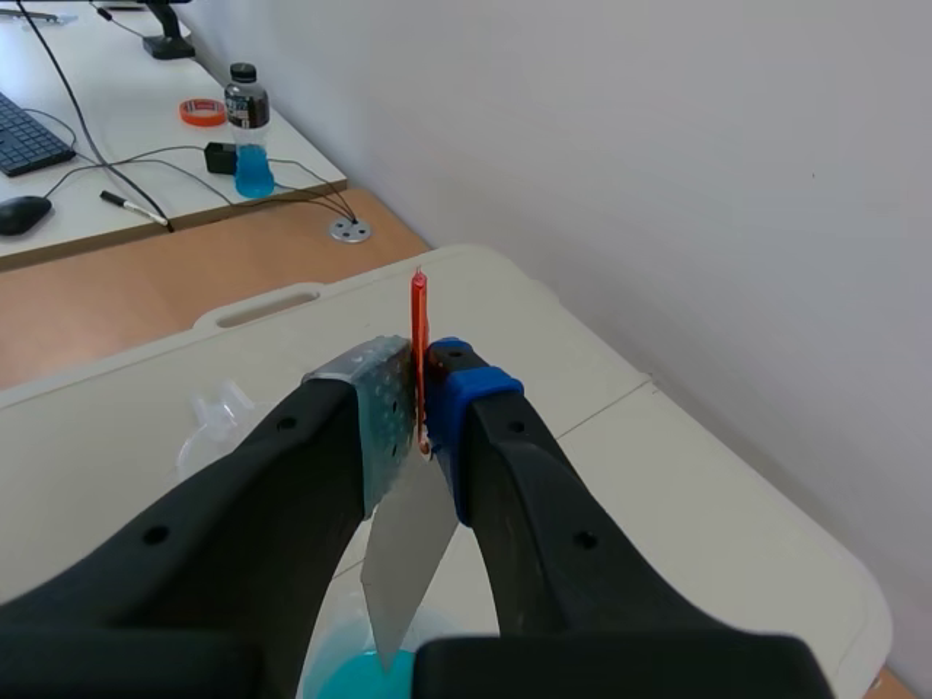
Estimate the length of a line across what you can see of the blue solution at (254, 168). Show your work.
Actual size ≈ 9.2 cm
Edge pixels: (254, 144), (254, 197)
Size in the image = 197 - 144 = 53 px
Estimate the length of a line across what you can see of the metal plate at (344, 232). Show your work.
Actual size ≈ 7.2 cm
Edge pixels: (329, 230), (370, 230)
Size in the image = 370 - 329 = 41 px
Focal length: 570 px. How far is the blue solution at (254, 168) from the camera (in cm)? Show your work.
Distance from the camera = focal length × actual size / size in the image = 570 × 9.2 / 53 = 98.9 cm
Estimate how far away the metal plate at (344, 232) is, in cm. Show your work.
Distance from the camera = focal length × actual size / size in the image = 570 × 7.2 / 41 = 100.1 cm
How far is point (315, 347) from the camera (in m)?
0.531
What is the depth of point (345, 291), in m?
0.588
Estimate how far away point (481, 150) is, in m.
0.849
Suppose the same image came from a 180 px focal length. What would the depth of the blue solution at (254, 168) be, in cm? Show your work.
Distance from the camera = focal length × actual size / size in the image = 180 × 9.2 / 53 = 31.2 cm
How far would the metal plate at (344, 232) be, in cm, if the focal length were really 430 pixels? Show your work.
Distance from the camera = focal length × actual size / size in the image = 430 × 7.2 / 41 = 75.5 cm
